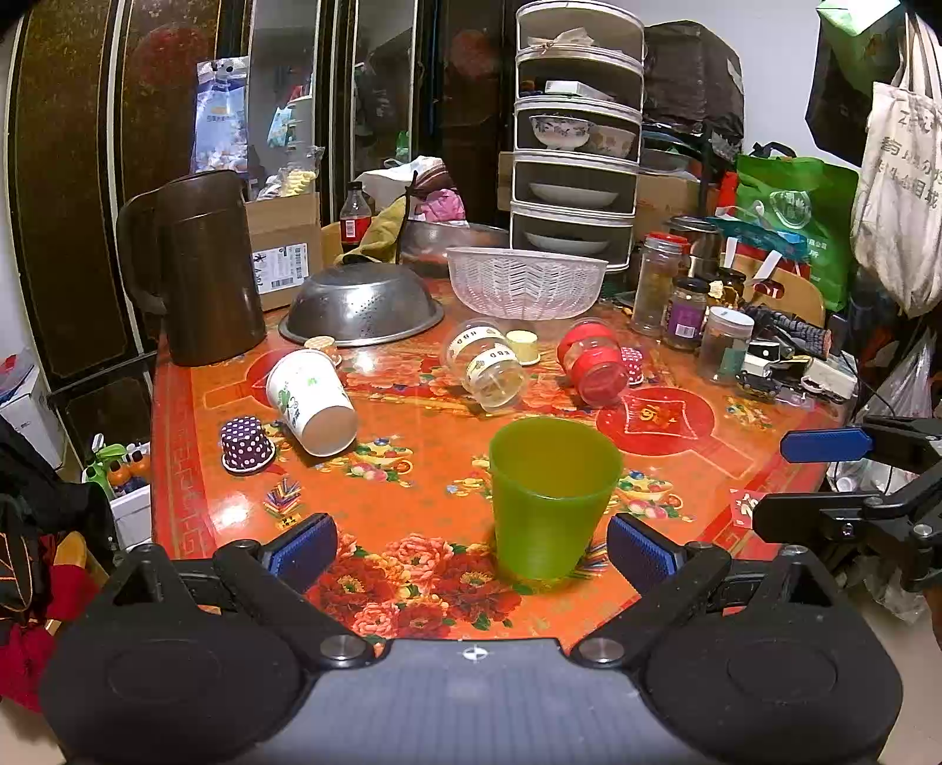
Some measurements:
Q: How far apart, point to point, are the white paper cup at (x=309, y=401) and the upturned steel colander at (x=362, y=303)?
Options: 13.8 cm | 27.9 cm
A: 27.9 cm
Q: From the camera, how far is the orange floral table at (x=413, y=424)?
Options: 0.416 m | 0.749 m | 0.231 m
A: 0.416 m
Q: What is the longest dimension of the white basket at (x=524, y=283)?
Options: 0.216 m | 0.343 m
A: 0.216 m
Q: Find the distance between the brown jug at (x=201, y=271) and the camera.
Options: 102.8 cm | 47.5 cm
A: 47.5 cm
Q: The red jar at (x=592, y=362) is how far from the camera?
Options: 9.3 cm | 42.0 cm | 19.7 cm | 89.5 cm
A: 42.0 cm
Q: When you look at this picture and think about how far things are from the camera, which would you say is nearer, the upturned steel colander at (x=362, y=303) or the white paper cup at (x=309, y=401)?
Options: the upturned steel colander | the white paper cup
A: the white paper cup
